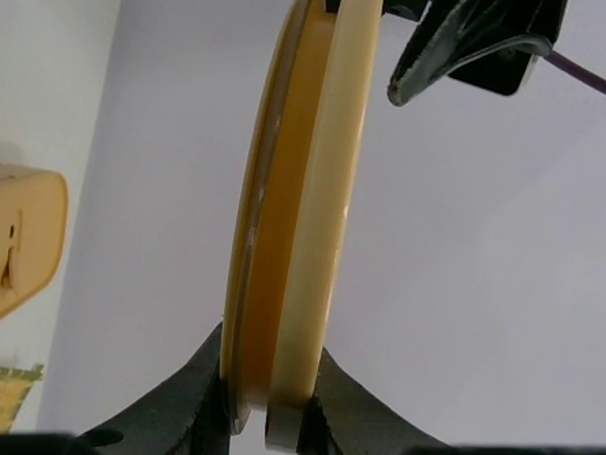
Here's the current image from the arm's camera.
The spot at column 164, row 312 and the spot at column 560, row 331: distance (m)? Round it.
~0.51 metres

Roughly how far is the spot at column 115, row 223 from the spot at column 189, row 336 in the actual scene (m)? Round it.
~0.17 metres

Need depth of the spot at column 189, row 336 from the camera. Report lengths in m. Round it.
~0.67 metres

